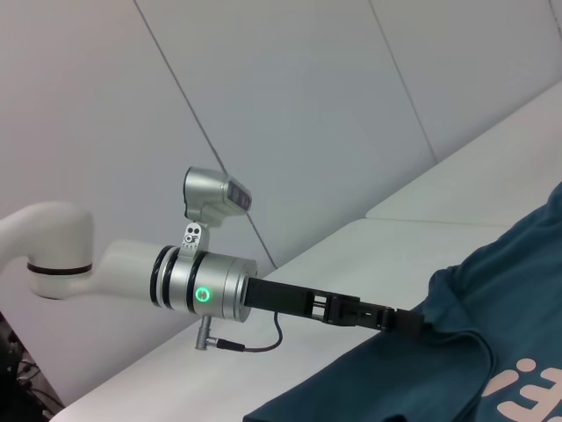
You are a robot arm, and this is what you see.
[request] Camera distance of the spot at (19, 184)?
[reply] 788 millimeters
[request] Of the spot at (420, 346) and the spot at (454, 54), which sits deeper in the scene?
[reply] The spot at (454, 54)
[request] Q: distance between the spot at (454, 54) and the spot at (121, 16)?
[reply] 616 millimeters
